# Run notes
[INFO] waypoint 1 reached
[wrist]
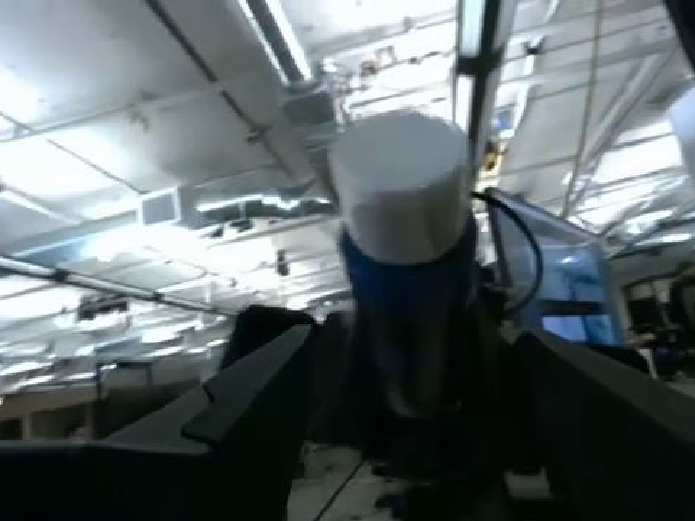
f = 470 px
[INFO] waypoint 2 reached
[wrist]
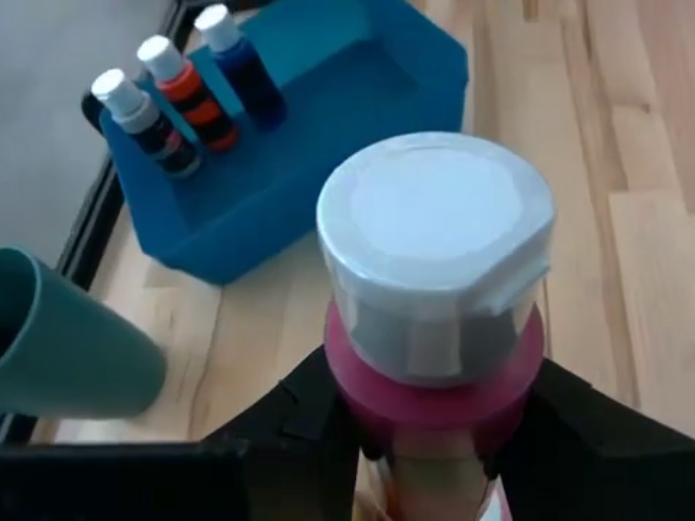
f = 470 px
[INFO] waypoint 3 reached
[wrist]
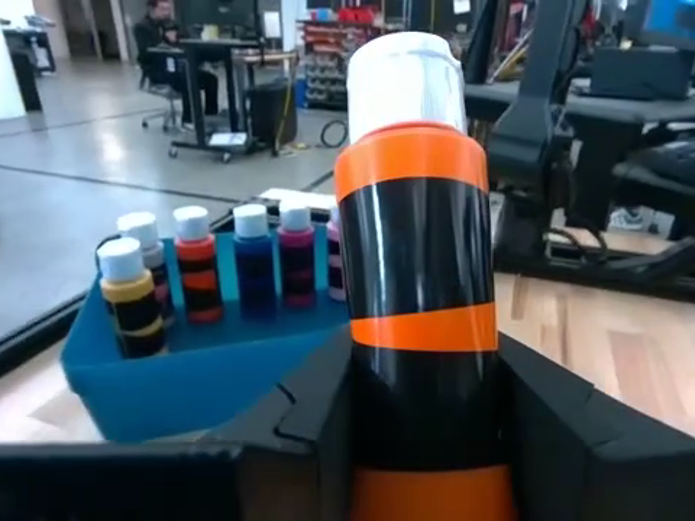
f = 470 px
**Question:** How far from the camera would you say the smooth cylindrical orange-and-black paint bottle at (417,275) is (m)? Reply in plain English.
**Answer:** Approximately 0.08 meters.

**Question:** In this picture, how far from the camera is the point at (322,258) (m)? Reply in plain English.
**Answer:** It's roughly 0.48 meters from the lens.

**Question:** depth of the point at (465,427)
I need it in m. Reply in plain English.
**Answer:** Its depth is about 0.08 meters.

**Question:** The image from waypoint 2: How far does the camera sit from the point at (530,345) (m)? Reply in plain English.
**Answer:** The camera is 0.07 meters from the point at (530,345).

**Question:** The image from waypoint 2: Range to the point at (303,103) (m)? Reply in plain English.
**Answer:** That's 0.43 meters.

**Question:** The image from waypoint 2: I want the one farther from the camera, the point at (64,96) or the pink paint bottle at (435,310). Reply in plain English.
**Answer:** The point at (64,96) lies farther out.

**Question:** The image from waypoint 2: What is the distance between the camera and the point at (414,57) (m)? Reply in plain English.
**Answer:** Roughly 0.38 meters from the viewpoint.

